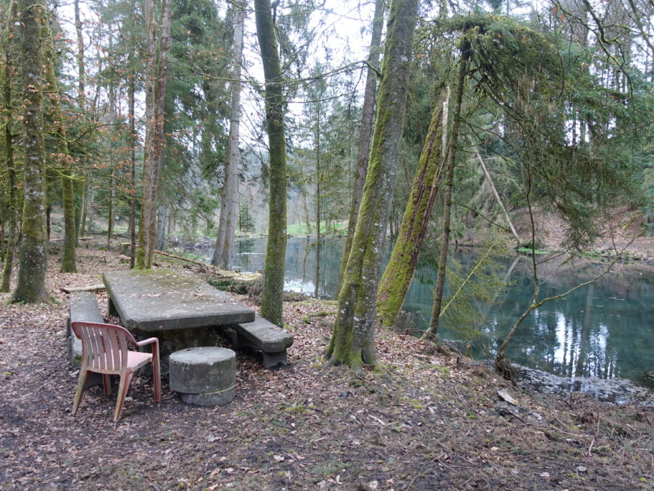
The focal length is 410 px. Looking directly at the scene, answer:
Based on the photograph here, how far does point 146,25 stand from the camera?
11.0 meters

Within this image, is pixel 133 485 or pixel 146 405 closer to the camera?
pixel 133 485

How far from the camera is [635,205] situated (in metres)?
6.40

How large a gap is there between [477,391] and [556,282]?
14782 millimetres

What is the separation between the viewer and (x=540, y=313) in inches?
522

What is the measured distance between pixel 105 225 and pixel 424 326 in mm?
35109

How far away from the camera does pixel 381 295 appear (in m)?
8.31

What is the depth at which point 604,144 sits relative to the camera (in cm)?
575

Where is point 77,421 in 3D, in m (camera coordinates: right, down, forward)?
(-2.10, 1.48, 3.37)

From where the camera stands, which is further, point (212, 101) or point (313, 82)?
point (212, 101)

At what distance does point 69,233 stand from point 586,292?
18.4 m

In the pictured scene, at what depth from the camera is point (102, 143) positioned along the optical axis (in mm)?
14127

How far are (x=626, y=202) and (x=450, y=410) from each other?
471 cm

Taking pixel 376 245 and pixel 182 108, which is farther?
pixel 182 108

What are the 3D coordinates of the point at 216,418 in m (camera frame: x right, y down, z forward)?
(-0.96, 1.50, 3.50)

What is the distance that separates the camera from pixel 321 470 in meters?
2.87

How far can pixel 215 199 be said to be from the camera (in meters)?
20.9

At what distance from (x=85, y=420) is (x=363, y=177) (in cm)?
689

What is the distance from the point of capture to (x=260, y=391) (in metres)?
4.04

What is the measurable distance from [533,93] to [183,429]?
625 centimetres

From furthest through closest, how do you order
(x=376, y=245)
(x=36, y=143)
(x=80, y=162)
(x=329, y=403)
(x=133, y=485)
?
(x=80, y=162) → (x=36, y=143) → (x=376, y=245) → (x=329, y=403) → (x=133, y=485)

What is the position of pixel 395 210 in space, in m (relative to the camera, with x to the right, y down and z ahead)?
(2.09, -1.06, 12.54)

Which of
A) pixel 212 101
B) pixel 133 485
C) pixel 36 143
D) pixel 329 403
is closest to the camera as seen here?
pixel 133 485
